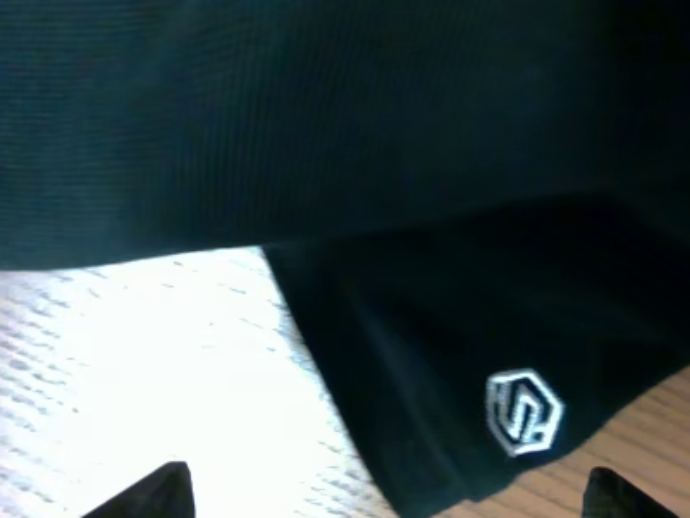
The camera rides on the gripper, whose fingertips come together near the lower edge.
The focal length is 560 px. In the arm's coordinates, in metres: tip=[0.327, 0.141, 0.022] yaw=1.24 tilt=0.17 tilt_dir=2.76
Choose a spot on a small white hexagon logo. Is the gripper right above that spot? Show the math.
Small white hexagon logo: pixel (523, 412)
Going straight down, the gripper lands at: (387, 454)
Error right in the image ~ 0.027 m
Error up in the image ~ 0.011 m
Image right, in the arm's axes = (cos(yaw), sin(yaw)) = (cos(1.24), sin(1.24)) = (0.325, 0.946)
Image up, in the arm's axes = (-sin(yaw), cos(yaw)) = (-0.946, 0.325)
Move = error right * image right + error up * image up = 0.027 * (0.325, 0.946) + 0.011 * (-0.946, 0.325) = (-0.002, 0.029) m
Goal = tip + move = (0.327, 0.141) + (-0.002, 0.029) = (0.325, 0.170) m
Length of the move = sqrt((-0.002)**2 + 0.029**2) = 0.029 m
Lined up (within 0.02 m)? 0.029 >= 0.02, so no
